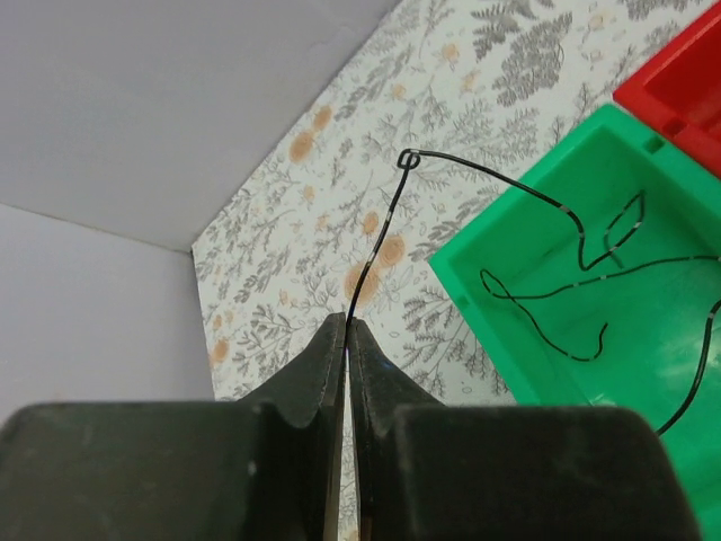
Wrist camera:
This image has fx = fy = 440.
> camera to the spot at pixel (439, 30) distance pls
It's about 0.402 metres away.
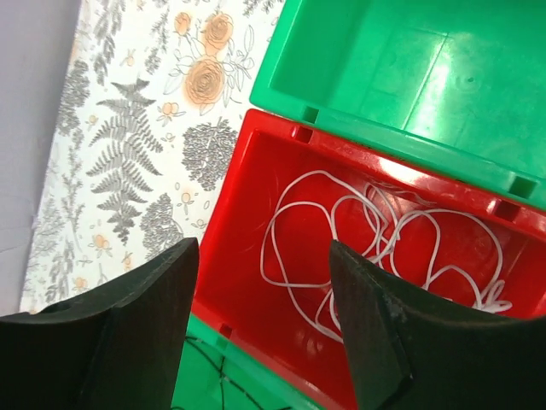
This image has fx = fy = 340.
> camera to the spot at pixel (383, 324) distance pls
It's about 0.083 metres away.
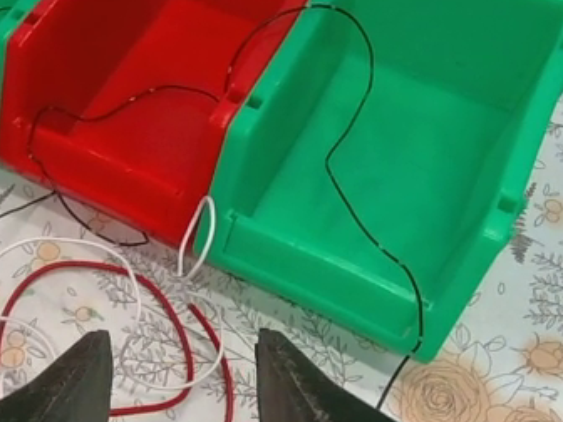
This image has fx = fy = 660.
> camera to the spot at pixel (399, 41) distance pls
It's about 0.386 metres away.
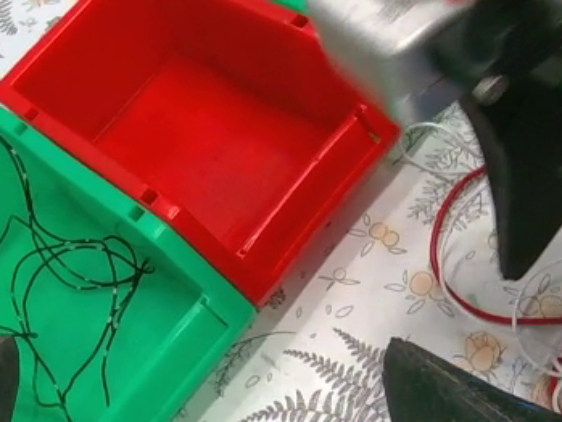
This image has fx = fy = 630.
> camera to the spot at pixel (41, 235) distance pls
It's about 0.363 metres away.
